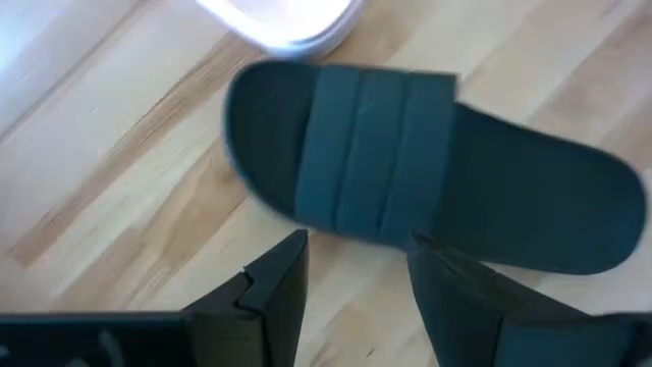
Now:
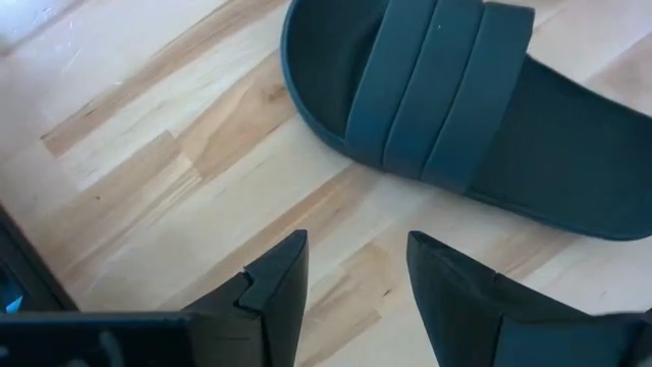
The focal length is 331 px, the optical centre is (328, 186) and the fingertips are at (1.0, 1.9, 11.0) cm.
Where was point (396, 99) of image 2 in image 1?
[340, 172]
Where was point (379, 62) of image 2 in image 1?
[316, 146]
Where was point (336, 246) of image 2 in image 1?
[313, 315]
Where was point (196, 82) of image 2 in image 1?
[152, 173]
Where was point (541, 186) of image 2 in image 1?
[499, 230]
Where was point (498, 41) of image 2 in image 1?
[426, 109]
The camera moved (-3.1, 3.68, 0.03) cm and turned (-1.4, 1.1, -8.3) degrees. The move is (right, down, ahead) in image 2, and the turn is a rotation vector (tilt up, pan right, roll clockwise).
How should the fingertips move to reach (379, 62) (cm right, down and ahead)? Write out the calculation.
In image 1: (316, 146)
Lens distortion: small
Without the rotation = (316, 146) rotated by (1.4, -1.1, 8.3) degrees = (316, 136)
Shift in y = 136 - 62 = 74 px
Pixels from centre = 136 - 186 = -50 px
Depth = (focal length * move down - pixels from centre * move ahead) / shift = (331 * 3.68 - (-50) * 0.03) / 74 = (1218.08 - (-1.5)) / 74 = 1219.58 / 74 = 16.5 cm
Right of the camera = (x - centre x) * depth / focal length = (379 - 328) * 16.5 / 331 = 2.5 cm
Down from the camera = (y - centre y) * depth / focal length = (62 - 186) * 16.5 / 331 = -6.2 cm
From the fingertips = (right, down, depth) - fingertips = (2.5, -6.2, 16.5) - (1.0, 1.9, 11.0) = (1.5, -8.1, 5.5) cm
Is that point where the fingertips would close? no
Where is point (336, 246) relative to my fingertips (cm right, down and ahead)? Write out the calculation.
In image 1: (313, 315)
Lens distortion: small
Without the rotation = (313, 315) rotated by (1.4, -1.1, 8.3) degrees = (289, 302)
Shift in y = 302 - 246 = 56 px
Pixels from centre = 302 - 186 = 116 px
Depth = (focal length * move down - pixels from centre * move ahead) / shift = (331 * 3.68 - 116 * 0.03) / 56 = (1218.08 - 3.48) / 56 = 1214.6 / 56 = 21.7 cm
Right of the camera = (x - centre x) * depth / focal length = (336 - 328) * 21.7 / 331 = 0.5 cm
Down from the camera = (y - centre y) * depth / focal length = (246 - 186) * 21.7 / 331 = 3.9 cm
From the fingertips = (right, down, depth) - fingertips = (0.5, 3.9, 21.7) - (1.0, 1.9, 11.0) = (-0.5, 2.0, 10.7) cm
Is that point where the fingertips would close? no
